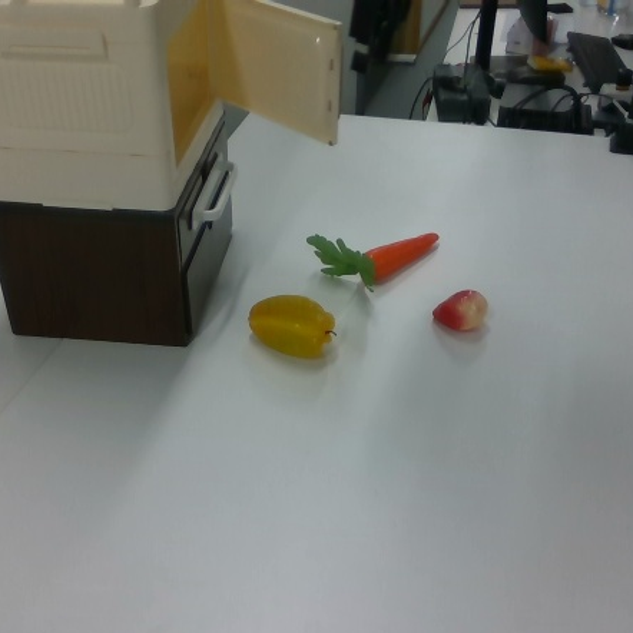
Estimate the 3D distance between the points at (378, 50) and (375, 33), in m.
0.08
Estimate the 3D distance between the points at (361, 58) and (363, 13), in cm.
6.2
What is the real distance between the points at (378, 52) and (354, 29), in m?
0.10
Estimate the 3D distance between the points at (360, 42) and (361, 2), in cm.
5.7
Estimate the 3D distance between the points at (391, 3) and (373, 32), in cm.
3.8
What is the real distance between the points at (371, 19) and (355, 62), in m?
0.07
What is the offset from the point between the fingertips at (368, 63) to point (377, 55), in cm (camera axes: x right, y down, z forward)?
1.3, -1.7, 1.8
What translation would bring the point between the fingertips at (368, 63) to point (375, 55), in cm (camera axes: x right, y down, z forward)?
1.2, -1.7, 1.9
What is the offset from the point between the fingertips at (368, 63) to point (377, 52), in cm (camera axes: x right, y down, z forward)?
1.3, -2.0, 1.6
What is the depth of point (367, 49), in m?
1.05
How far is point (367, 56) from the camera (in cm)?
106.2
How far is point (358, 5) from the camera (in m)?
1.00
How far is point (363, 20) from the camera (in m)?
1.01
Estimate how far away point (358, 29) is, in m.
1.05
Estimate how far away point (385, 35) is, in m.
1.10
